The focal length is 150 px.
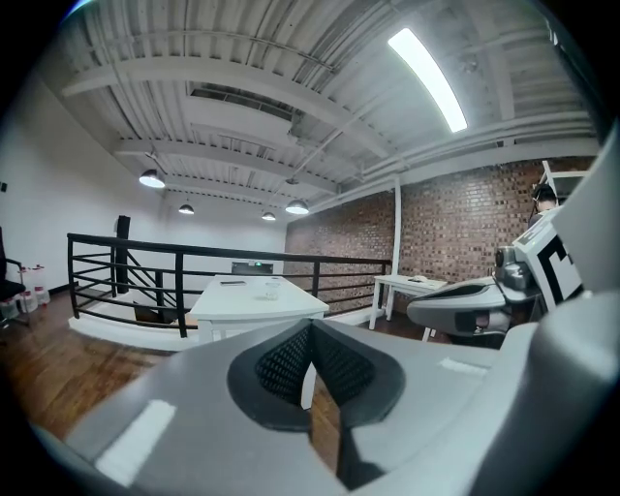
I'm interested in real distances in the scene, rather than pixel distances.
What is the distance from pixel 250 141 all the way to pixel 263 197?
10.008ft

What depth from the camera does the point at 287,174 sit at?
10.477ft

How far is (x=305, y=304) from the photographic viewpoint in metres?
0.684

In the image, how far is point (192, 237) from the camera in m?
4.857

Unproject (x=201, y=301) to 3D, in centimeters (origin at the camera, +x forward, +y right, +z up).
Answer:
(53.1, -47.4, -23.8)

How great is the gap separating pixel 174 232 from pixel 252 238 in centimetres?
320.5

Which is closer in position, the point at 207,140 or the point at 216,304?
the point at 216,304

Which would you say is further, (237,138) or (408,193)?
(408,193)

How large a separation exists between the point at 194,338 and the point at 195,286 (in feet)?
15.890

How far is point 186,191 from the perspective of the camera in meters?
4.602

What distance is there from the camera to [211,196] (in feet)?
17.016

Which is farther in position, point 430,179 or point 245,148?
point 245,148

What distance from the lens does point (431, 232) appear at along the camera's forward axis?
191.3cm

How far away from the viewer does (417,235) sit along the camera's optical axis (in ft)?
6.976

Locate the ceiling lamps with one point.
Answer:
(152, 179)

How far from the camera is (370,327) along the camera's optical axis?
182.4 centimetres

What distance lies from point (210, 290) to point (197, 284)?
5.541 meters

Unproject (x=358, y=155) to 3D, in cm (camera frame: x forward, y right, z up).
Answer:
(257.9, 99.2, 185.6)
